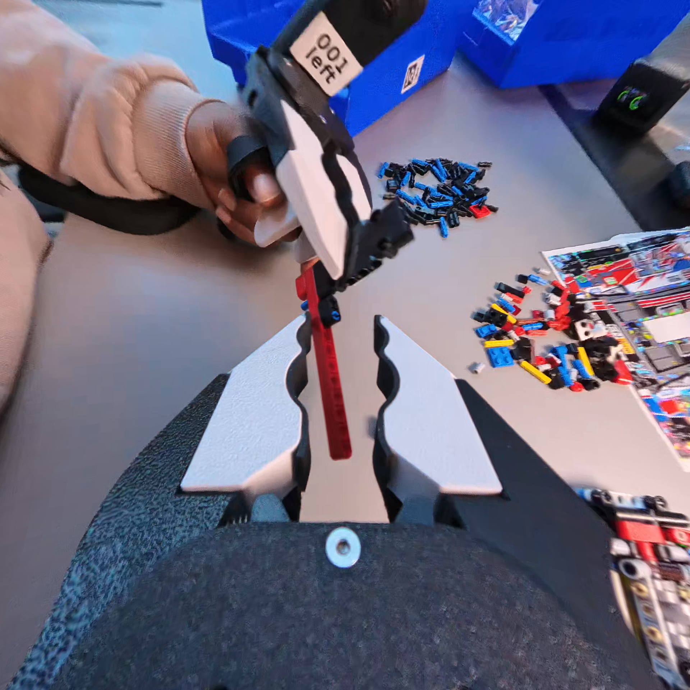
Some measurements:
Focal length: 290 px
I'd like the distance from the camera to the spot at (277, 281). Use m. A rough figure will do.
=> 0.25 m
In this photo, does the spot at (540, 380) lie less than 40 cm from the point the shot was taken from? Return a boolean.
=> true
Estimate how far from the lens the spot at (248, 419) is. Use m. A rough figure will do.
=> 0.08 m
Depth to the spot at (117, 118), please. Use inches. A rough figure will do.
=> 8 in
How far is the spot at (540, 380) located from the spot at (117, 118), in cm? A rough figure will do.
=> 37 cm
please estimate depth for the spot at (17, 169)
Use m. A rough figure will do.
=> 0.26 m
